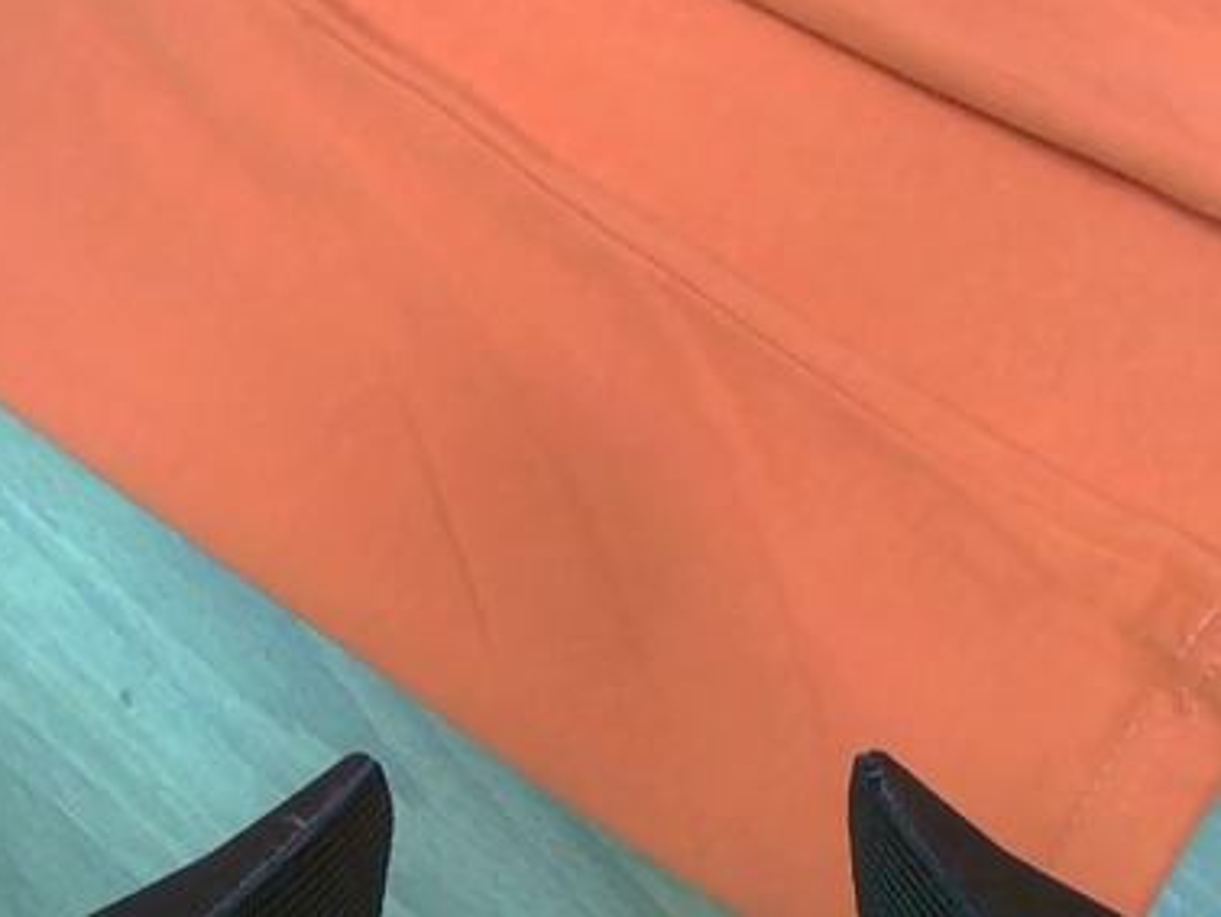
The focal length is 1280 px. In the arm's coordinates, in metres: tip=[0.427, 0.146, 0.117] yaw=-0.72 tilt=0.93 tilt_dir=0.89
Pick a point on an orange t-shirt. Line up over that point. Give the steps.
Orange t-shirt: pixel (765, 309)
Where the gripper would land: (655, 744)
Error right in the picture ≈ 0.023 m
Error up in the picture ≈ 0.085 m
Picture right, in the arm's axes = (cos(yaw), sin(yaw)) = (cos(-0.72), sin(-0.72)) = (0.752, -0.659)
Picture up, in the arm's axes = (-sin(yaw), cos(yaw)) = (0.659, 0.752)
Move = error right × picture right + error up × picture up = 0.023 × (0.752, -0.659) + 0.085 × (0.659, 0.752) = (0.073, 0.049) m
Goal = tip + move = (0.427, 0.146) + (0.073, 0.049) = (0.500, 0.195) m
Length of the move = √(0.073² + 0.049²) = 0.088 m
Already lined up (within 0.02 m)? 0.088 ≥ 0.02, so no
